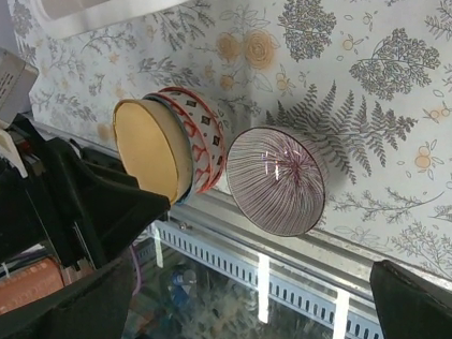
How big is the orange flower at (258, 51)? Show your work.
Actual span ≈ 3.8 cm
Edge pixels: (258, 30), (258, 69)
Span in pixels = 69 − 30 = 39 px
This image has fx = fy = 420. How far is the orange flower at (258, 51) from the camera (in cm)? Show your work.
Distance from the camera = focal length × actual span ÷ span in pixels = 420 × 3.8 ÷ 39 = 40.9 cm
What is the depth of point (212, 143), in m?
0.418
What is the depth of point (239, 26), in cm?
43.1
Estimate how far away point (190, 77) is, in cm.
49.9
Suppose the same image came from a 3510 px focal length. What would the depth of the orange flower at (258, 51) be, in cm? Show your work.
Distance from the camera = focal length × actual span ÷ span in pixels = 3510 × 3.8 ÷ 39 = 342.0 cm
